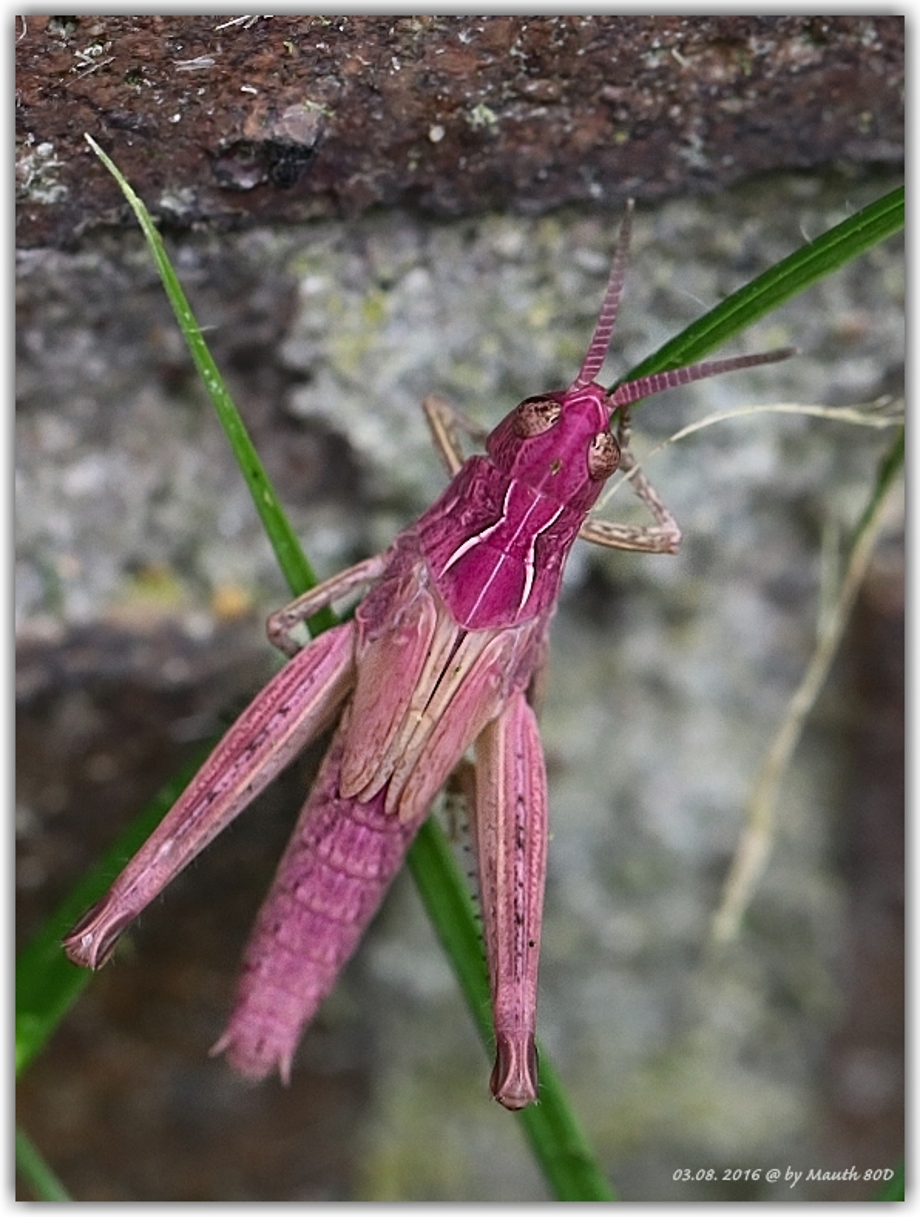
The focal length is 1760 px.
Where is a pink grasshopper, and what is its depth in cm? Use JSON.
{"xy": [417, 718], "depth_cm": 4.2}
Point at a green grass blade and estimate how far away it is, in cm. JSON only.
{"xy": [429, 847], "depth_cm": 4.1}
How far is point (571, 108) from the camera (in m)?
0.040
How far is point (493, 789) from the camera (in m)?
0.043
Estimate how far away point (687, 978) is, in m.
0.056
